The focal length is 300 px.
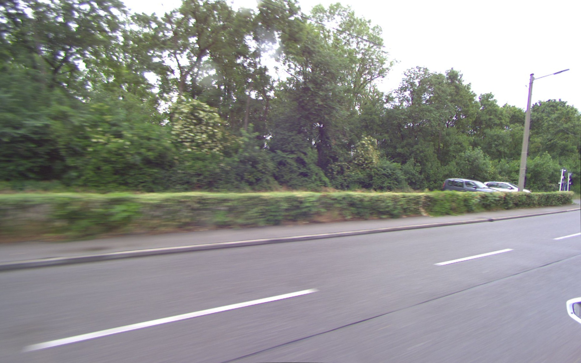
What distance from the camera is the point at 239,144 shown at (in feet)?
73.8

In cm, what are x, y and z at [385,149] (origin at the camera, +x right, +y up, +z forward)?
(1110, 396, 3568)

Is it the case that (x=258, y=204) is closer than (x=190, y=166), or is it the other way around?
(x=258, y=204)

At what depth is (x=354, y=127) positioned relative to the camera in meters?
35.7

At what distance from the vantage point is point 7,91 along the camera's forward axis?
1561cm

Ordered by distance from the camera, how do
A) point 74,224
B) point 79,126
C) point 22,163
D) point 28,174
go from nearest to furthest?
point 74,224 → point 22,163 → point 79,126 → point 28,174

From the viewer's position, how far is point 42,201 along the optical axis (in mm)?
6294

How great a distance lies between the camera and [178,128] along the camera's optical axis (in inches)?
789

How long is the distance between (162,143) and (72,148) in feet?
16.1

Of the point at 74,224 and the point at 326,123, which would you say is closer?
the point at 74,224

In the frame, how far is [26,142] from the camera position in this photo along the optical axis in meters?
15.4

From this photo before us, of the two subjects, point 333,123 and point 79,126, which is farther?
point 333,123

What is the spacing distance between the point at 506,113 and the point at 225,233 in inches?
2168

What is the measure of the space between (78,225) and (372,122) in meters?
33.1

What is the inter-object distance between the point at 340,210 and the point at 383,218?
1798 mm

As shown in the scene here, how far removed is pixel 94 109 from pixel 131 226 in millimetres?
15721

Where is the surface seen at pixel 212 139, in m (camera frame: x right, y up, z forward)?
(-5.73, 3.00, 21.19)

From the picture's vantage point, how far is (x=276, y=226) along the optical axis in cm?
908

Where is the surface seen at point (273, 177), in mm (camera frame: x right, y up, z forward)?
(-1598, 501, 24214)

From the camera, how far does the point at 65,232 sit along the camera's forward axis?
639cm

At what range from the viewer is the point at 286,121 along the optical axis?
26.6 meters

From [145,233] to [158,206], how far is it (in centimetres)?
70

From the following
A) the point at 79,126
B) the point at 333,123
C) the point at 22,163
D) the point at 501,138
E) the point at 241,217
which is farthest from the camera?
the point at 501,138
